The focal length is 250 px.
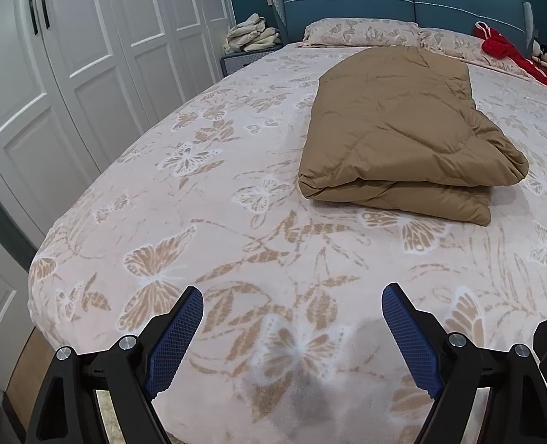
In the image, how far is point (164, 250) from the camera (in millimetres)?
263

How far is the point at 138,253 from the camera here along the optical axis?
265 millimetres

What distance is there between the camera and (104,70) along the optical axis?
82.5 cm

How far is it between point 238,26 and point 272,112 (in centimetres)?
156.4

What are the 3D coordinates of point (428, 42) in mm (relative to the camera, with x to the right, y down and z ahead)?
(789, -951, 898)

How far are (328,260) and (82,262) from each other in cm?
31.2

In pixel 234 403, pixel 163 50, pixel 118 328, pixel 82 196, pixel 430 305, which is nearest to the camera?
pixel 234 403

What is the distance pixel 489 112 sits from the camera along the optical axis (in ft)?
1.301

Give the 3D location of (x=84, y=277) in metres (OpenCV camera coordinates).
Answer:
(-0.239, 0.069, 0.250)

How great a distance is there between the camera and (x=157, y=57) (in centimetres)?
109.5

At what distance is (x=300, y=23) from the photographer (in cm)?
132.9

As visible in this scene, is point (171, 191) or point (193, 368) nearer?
point (193, 368)

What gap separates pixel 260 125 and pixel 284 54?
0.883 m

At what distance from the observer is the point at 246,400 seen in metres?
0.148

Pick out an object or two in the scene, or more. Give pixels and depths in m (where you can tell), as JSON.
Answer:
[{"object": "red garment", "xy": [503, 48]}, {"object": "brown quilted coat", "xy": [404, 131], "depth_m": 0.212}, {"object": "butterfly-print bedspread", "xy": [218, 209], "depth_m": 0.301}]

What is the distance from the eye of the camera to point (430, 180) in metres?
0.206

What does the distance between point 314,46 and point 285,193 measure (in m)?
1.257

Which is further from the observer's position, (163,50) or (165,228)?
(163,50)
